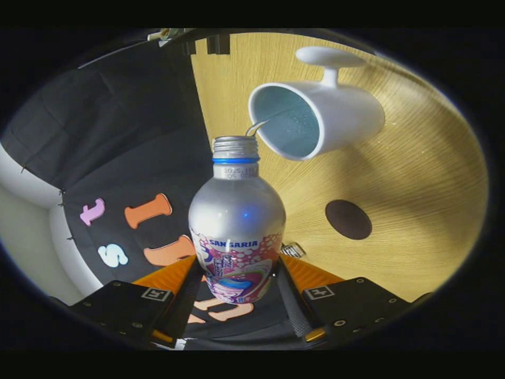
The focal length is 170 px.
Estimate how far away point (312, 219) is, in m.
0.308
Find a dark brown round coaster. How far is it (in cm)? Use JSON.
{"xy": [346, 216], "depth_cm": 20.4}
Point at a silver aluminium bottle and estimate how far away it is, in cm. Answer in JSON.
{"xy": [236, 211], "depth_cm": 9.0}
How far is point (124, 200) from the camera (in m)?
0.649
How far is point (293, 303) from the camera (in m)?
0.073
